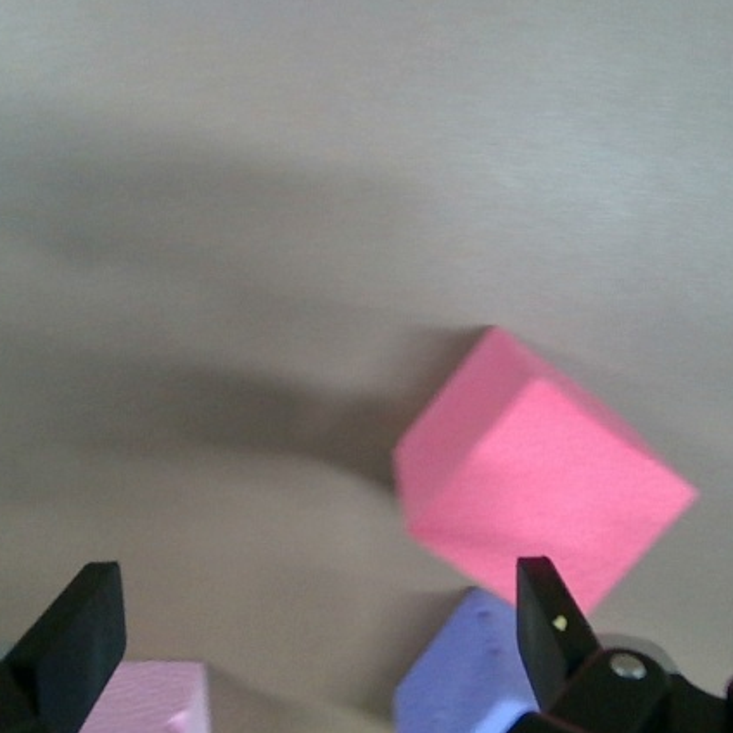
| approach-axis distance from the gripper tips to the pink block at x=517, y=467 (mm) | 27 |
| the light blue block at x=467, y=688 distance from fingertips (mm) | 94 |
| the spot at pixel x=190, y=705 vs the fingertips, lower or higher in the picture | lower |
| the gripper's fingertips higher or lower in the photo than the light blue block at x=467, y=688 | higher |
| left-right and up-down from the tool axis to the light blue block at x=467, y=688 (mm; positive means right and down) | 45, 67 |
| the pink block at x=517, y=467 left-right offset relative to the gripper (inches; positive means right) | 2.1 |
